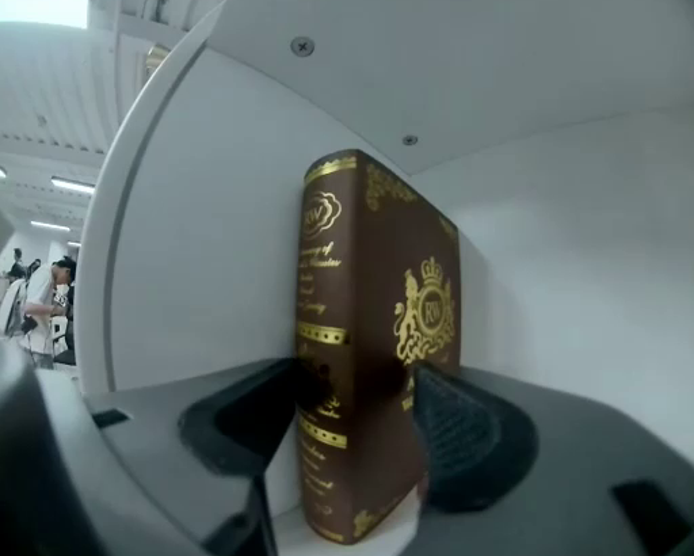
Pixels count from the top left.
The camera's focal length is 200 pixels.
what depth is the book near <376, 323> at
Measure in m.
0.087 meters

How much farther from the viewer is the spot at pixel <515, 369> than the spot at pixel <255, 114> (m)?
0.043 meters

Next, the distance between the book near <376, 323> and the spot at pixel <515, 369>. Measure in m.
0.149 meters

I'm wondering how far the spot at pixel <217, 345> is from the spot at pixel <255, 114>. Measure in m.
0.126 meters

